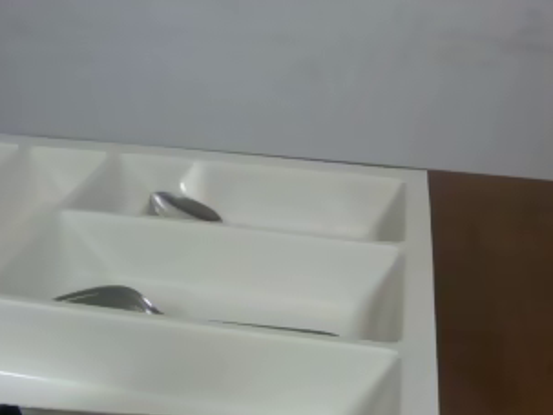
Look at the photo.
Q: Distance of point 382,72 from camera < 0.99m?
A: Yes
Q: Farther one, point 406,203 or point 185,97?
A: Point 185,97
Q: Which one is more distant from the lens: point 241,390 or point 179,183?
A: Point 179,183
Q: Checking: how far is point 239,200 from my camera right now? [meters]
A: Approximately 0.51m
